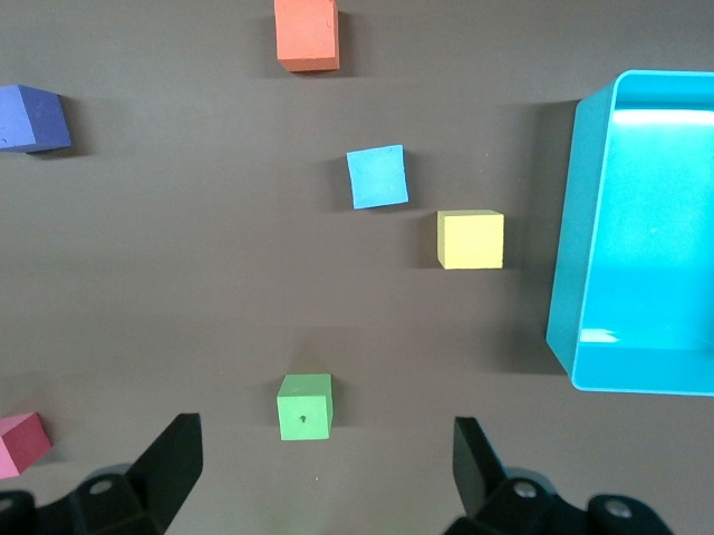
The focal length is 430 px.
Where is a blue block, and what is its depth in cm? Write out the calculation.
Location: (377, 175)
Opposite edges: (374, 148), (382, 205)
Span in the image = √((382 − 374)² + (205 − 148)²) = 58 px
Real span ≈ 6.0 cm
Depth = focal length × real span / span in the image = 430 × 6.0 / 58 = 44.5 cm
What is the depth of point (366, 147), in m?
0.509
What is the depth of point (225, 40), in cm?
48.8
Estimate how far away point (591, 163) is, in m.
0.434
